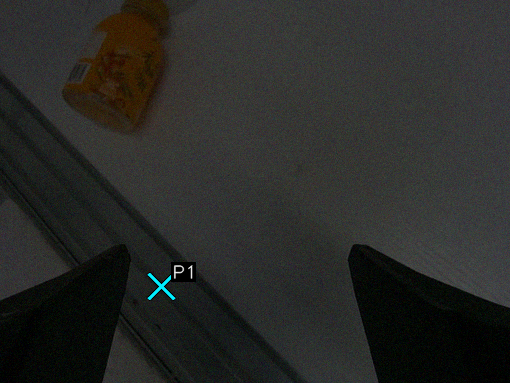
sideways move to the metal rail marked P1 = Left 0.065m.
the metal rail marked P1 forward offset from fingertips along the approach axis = 0.069m.
